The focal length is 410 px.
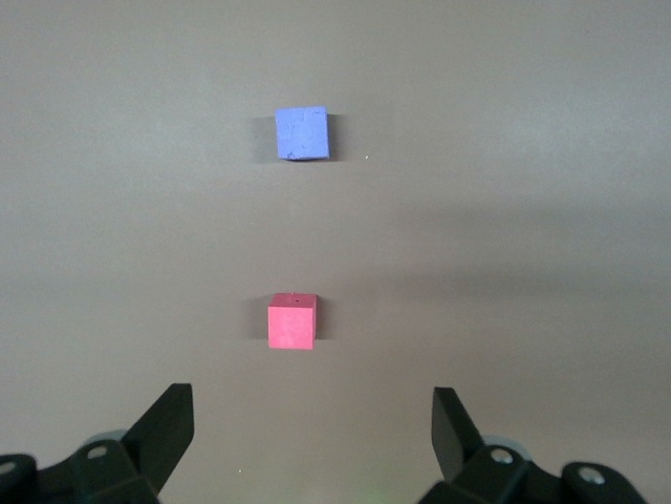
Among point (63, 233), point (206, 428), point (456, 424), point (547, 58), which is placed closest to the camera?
point (456, 424)

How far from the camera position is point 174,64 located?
0.531 m

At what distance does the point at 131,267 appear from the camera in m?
0.590

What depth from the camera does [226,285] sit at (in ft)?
1.948

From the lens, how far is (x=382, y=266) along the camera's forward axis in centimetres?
58.4

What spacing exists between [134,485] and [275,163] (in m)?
0.505

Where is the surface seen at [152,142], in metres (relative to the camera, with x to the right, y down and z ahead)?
(-0.255, -0.156, 0.552)

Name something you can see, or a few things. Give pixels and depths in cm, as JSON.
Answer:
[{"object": "purple-blue cube", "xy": [301, 134], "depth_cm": 49.3}, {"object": "pinkish-red cube", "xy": [290, 320], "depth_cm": 54.1}]

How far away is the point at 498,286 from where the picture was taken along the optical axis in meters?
0.587

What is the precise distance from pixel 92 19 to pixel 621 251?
0.782m

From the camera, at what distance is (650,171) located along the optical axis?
1.805ft

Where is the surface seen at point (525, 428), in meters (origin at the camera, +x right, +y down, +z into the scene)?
(0.294, 0.271, 0.634)

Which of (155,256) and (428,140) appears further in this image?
(155,256)

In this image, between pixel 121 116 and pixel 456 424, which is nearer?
pixel 456 424

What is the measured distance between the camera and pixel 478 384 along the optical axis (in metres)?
0.620

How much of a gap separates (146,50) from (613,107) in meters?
0.622

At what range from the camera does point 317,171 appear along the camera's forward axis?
55.8 cm

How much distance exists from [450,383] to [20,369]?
66.5cm
